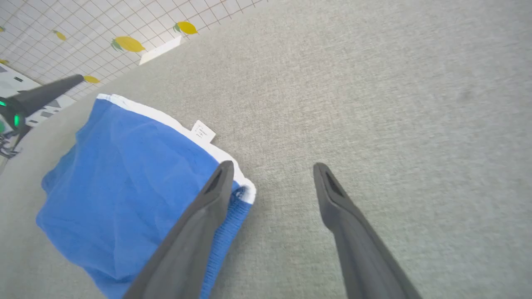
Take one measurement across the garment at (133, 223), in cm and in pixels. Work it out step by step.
Real size ≈ 15.3 cm
Edge pixels: (95, 283), (192, 134)
Size in pixels = √((192 − 95)² + (283 − 134)²) = 178 px
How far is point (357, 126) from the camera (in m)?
0.156
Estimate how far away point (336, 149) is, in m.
0.155
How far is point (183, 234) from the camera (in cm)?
6.7
